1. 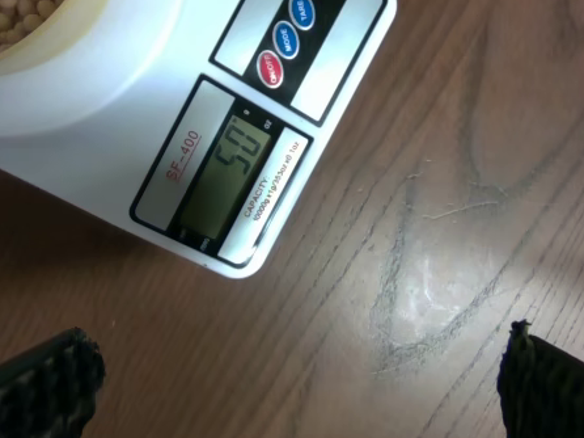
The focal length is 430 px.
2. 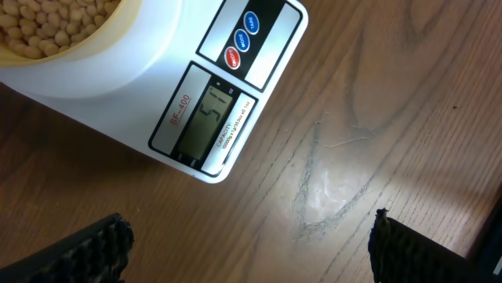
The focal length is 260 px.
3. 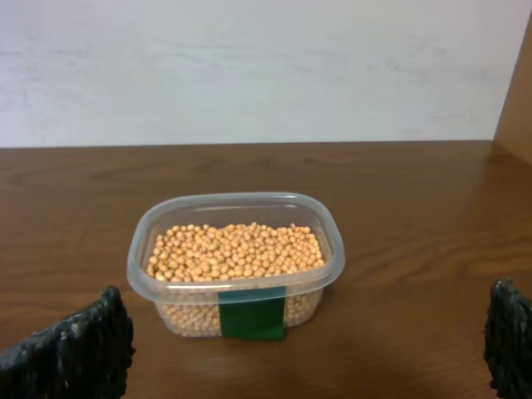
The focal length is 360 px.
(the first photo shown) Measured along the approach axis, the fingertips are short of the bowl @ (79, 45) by 9.2 centimetres.
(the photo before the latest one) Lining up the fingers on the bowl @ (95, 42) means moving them 7.7 centimetres to the left and 6.1 centimetres up.
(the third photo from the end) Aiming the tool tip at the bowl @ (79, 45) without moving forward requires 8.1 centimetres to the left and 5.8 centimetres up.
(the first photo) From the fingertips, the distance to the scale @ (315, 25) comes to 14.5 centimetres.
